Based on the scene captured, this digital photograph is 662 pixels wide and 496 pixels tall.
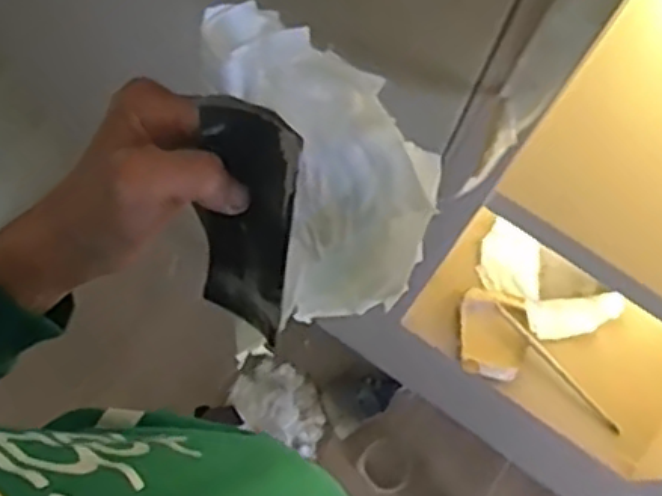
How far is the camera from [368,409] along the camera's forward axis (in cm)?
149.9

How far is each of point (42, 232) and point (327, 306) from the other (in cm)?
15.2

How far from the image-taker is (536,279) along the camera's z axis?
105.1 centimetres

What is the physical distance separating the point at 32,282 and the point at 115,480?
100 millimetres

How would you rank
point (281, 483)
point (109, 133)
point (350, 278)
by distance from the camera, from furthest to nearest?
point (281, 483), point (350, 278), point (109, 133)

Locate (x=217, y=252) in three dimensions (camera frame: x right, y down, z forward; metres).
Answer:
(-0.056, 0.002, 0.426)

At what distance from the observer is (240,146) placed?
15.07 inches

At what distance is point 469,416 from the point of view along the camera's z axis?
1.58 metres

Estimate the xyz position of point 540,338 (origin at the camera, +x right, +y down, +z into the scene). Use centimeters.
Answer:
(24.9, 10.8, 103.4)

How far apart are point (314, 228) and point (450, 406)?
4.075 feet

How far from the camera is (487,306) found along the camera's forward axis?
103.7 cm

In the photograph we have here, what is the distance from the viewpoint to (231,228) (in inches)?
16.22

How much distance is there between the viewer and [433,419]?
1.47 m

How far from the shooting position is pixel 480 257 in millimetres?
1058

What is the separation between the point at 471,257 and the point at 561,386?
18.5 centimetres

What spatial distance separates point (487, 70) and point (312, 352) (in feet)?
3.64

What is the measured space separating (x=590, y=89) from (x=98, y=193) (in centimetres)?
58.0

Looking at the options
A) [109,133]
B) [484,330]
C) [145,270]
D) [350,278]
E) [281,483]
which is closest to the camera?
[109,133]

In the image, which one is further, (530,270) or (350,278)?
(530,270)

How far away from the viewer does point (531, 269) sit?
1.05m

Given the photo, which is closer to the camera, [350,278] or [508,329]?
[350,278]

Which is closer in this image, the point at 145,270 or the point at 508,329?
the point at 508,329

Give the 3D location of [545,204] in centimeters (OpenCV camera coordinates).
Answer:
(22.1, -4.5, 89.3)
